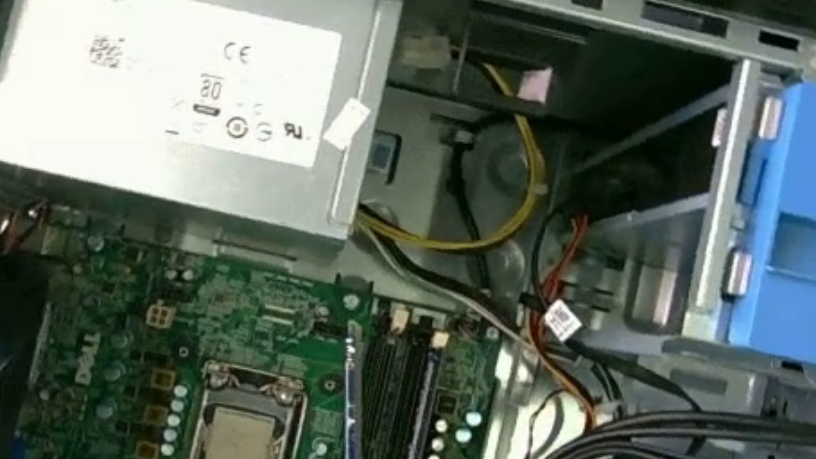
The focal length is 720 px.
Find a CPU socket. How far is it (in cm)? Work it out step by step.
Location: (250, 425)
Endpoints: (195, 427), (286, 447)
Size in pixels = √((286 − 195)² + (447 − 427)²) = 93 px
Real size ≈ 4.6 cm
Distance = focal length × real size / size in pixels = 720 × 4.6 / 93 = 35.6 cm
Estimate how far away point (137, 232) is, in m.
0.364
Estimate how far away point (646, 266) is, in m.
0.366
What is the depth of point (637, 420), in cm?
29.1
